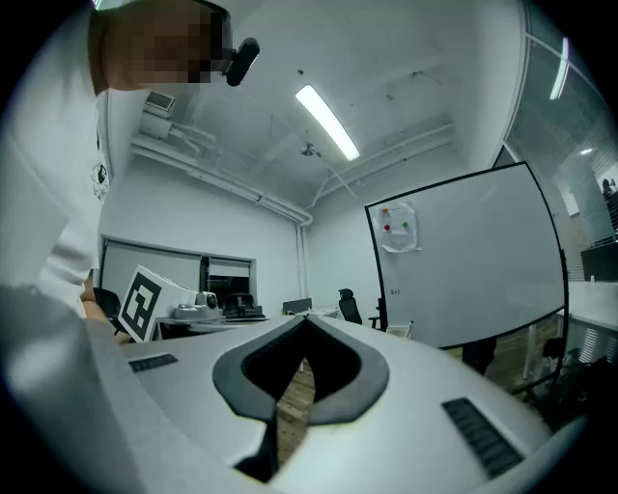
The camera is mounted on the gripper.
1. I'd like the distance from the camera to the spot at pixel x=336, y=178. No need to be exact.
316 cm.
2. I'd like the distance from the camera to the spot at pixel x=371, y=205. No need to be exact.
88 cm.
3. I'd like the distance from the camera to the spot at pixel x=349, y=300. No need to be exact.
222 cm.
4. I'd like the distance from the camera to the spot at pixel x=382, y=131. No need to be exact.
209 cm.
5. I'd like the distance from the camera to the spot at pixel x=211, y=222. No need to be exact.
204 cm.
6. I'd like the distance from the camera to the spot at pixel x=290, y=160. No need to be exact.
265 cm.
